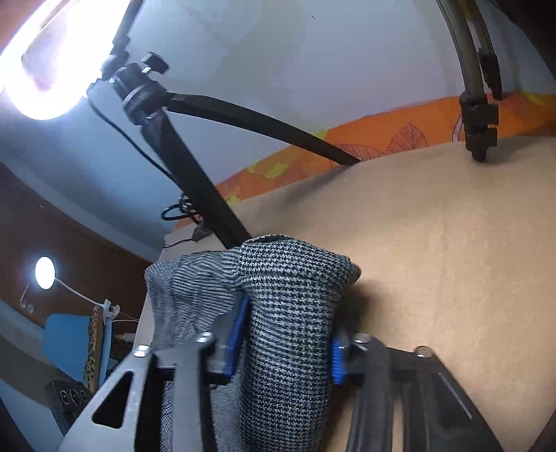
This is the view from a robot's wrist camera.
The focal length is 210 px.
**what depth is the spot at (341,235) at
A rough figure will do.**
About 149 mm

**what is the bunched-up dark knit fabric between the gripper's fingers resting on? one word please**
table

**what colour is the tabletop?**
tan, light brown

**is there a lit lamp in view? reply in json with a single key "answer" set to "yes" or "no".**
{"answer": "yes"}

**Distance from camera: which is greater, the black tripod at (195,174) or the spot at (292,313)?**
The black tripod

